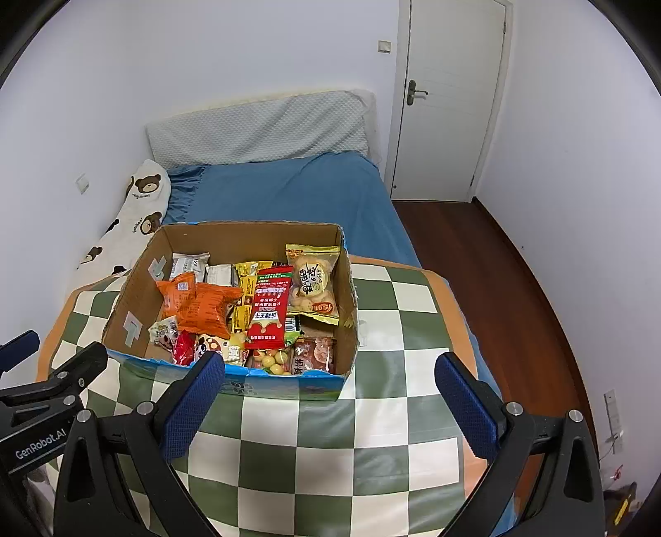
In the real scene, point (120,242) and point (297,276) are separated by 1.108 m, point to point.
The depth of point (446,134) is 1.544 m.
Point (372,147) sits 1.596 m from the camera.
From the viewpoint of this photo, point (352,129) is 1.440 m away.
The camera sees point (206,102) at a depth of 1.197 m.
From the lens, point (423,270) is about 0.549 m away.
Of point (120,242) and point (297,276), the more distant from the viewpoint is point (120,242).
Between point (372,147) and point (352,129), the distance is 0.225 m.
